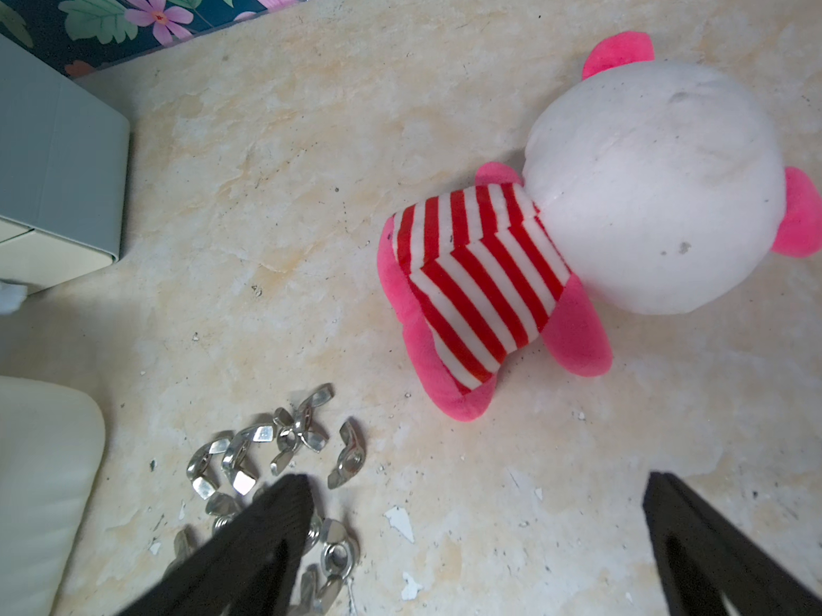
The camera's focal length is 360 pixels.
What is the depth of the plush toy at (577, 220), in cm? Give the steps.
Physical span ≈ 16.6 cm
Edges: (401, 322), (765, 114)
Apparent span = √((765 − 401)² + (322 − 114)²) = 419 px
Depth = focal length × physical span / apparent span = 360 × 16.6 / 419 = 14.3 cm
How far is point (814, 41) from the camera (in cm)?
22.2
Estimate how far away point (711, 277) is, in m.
0.141
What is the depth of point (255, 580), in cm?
8.2
